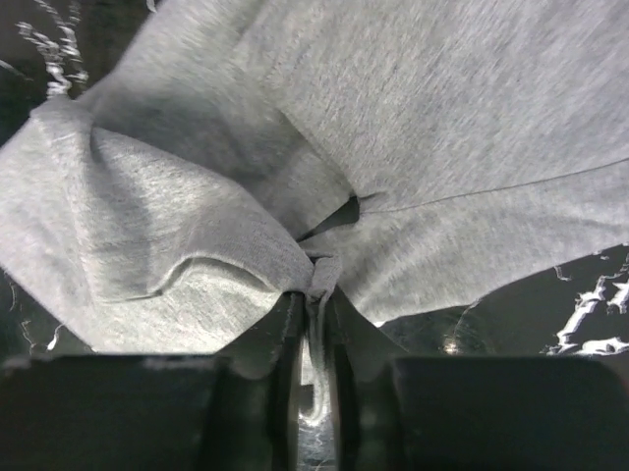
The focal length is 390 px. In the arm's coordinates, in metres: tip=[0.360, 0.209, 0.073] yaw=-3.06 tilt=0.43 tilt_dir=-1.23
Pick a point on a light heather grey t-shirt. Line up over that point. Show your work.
Light heather grey t-shirt: at (162, 193)
Going straight down, the gripper lands at: (313, 289)
Gap right in the image ≈ -0.069 m
Gap up in the image ≈ 0.029 m
Image right, in the arm's axes = (cos(yaw), sin(yaw)) = (cos(-3.06), sin(-3.06)) = (-0.997, -0.082)
Image up, in the arm's axes = (-sin(yaw), cos(yaw)) = (0.082, -0.997)
Move = gap right * image right + gap up * image up = -0.069 * (-0.997, -0.082) + 0.029 * (0.082, -0.997) = (0.071, -0.023) m
Goal = tip + move = (0.360, 0.209) + (0.071, -0.023) = (0.431, 0.186) m
Distance to move = sqrt(0.071^2 + (-0.023)^2) = 0.075 m
Lined up already (within 0.02 m)? 0.075 >= 0.02, so no
